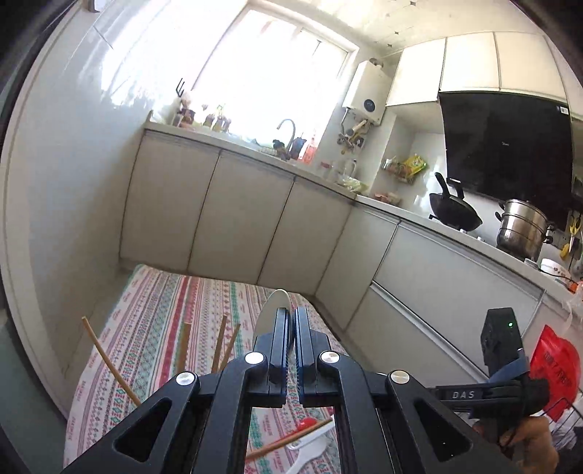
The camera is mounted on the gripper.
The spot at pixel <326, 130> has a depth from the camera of 62.2 inches.
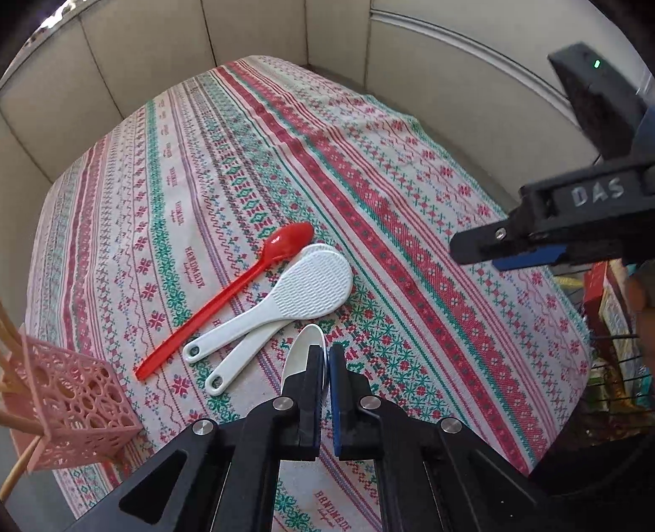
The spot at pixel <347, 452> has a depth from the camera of 2.4 inches.
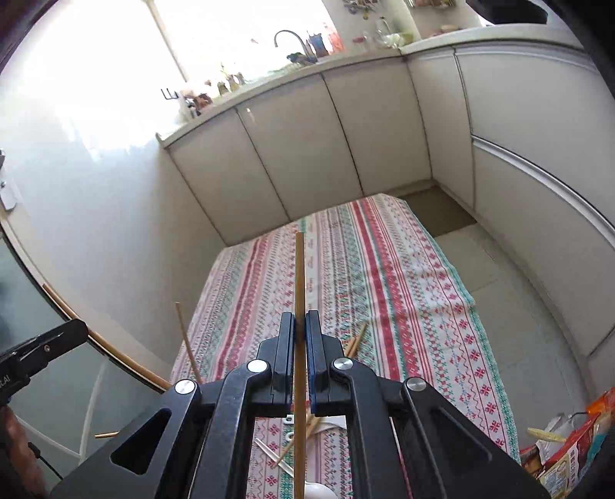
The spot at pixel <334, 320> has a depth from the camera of 16.2 inches.
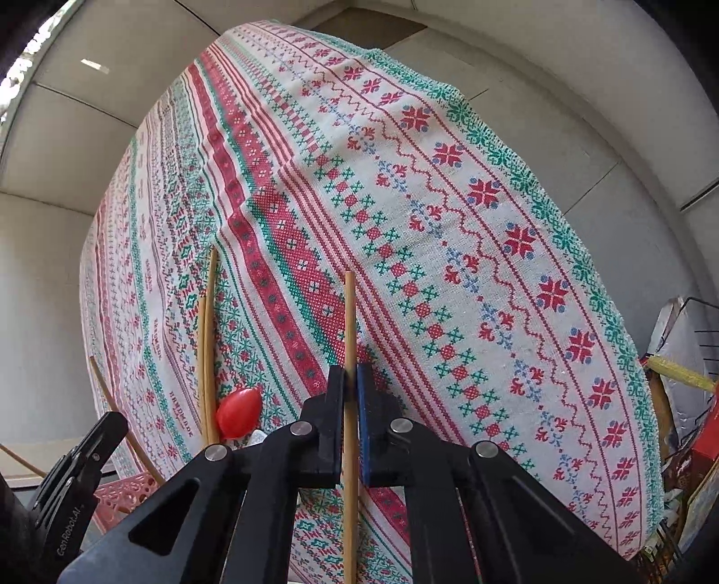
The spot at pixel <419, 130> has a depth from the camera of 4.9 inches.
